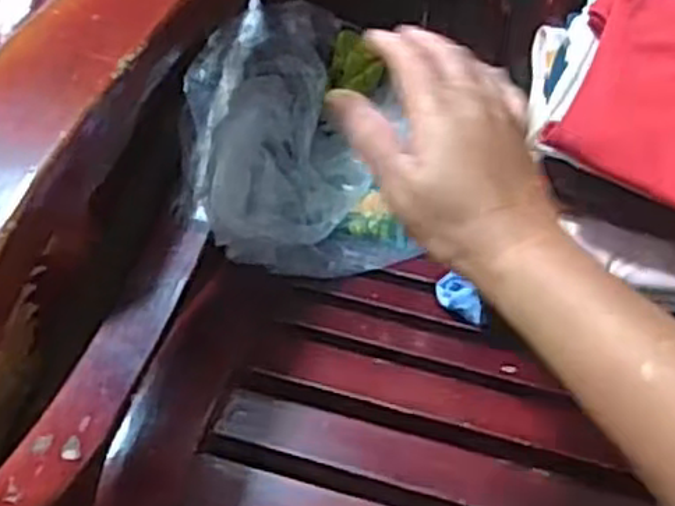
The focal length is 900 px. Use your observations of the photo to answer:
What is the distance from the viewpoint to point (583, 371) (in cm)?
38.4

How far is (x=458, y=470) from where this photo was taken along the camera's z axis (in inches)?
22.92

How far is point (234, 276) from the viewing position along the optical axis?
0.69m

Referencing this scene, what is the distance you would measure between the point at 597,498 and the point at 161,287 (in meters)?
0.34

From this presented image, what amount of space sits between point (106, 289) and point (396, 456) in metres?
0.30

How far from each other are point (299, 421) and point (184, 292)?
0.14 metres

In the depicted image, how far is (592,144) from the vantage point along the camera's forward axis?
55.5 centimetres

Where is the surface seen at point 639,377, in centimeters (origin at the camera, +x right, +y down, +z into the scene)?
(12.4, 5.1, 36.4)

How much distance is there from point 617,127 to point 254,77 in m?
0.30

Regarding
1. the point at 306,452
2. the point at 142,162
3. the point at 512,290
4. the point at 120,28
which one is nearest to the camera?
the point at 512,290

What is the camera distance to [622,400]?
0.37 metres

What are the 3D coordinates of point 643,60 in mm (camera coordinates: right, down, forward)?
(207, -130, 598)

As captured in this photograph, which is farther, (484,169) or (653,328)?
(484,169)

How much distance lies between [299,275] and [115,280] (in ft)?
0.54

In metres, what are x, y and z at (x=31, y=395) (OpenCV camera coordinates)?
(-0.228, 0.106, 0.683)

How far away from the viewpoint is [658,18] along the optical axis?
621mm

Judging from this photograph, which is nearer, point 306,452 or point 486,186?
point 486,186

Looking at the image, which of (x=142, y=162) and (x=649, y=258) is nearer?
(x=649, y=258)

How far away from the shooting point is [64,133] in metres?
0.44

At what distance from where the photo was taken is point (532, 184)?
0.44m

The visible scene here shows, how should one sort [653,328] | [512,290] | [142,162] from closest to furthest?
[653,328] < [512,290] < [142,162]

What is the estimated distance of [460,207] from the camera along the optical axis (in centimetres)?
43.3

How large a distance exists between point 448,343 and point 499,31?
0.913ft
